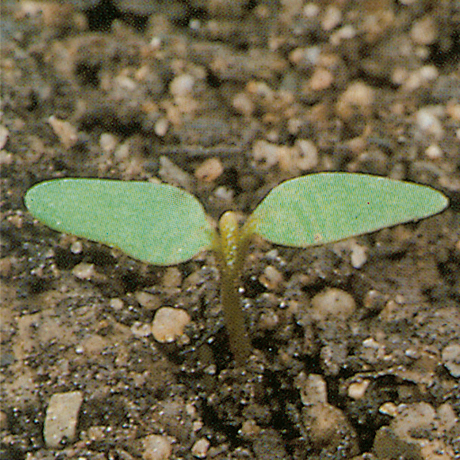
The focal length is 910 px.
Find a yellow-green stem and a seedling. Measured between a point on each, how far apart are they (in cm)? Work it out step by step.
Yellow-green stem: pixel (230, 283), depth ~ 4.5 cm
Seedling: pixel (192, 233), depth ~ 4.4 cm
Gap across the image ~ 0.3 cm
Depth gap = 4.5 - 4.4 = 0.1 cm
Distance = sqrt(gap across the image**2 + depth gap**2) = sqrt(0.3**2 + 0.1**2) = 0.3 cm
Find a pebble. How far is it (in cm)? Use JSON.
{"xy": [61, 417], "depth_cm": 4.6}
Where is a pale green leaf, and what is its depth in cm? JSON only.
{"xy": [340, 207], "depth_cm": 4.4}
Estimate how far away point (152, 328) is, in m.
0.049
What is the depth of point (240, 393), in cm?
4.7
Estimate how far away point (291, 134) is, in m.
0.056
